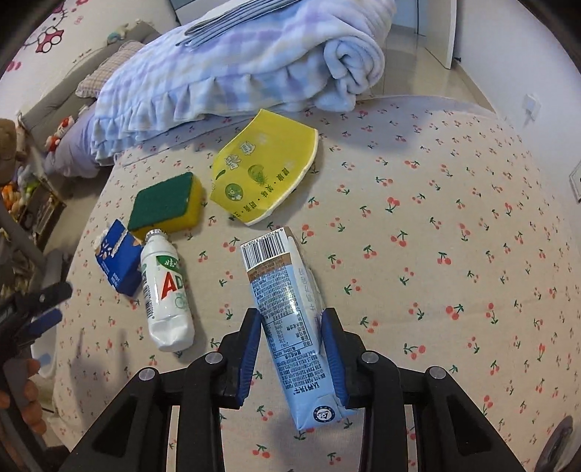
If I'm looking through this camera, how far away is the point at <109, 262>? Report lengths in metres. 0.199
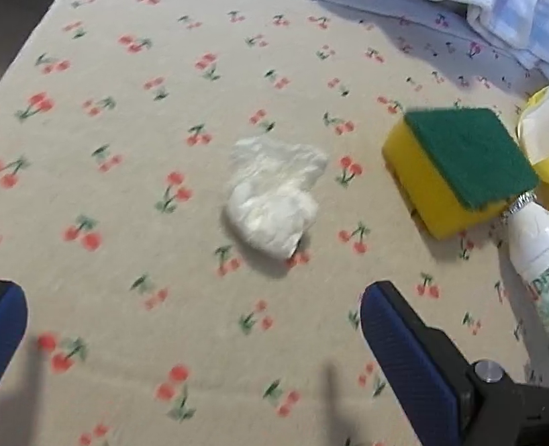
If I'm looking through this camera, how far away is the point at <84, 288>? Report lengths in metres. 0.134
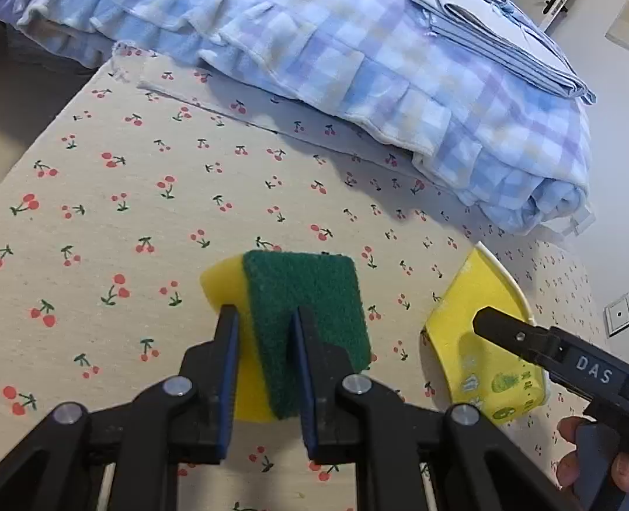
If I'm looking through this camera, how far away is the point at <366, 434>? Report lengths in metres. 0.067
